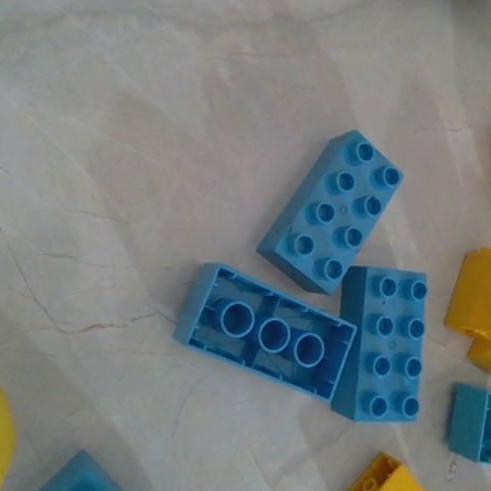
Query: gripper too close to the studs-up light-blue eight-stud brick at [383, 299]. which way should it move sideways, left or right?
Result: left
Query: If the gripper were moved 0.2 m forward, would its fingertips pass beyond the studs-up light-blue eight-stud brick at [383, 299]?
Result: yep
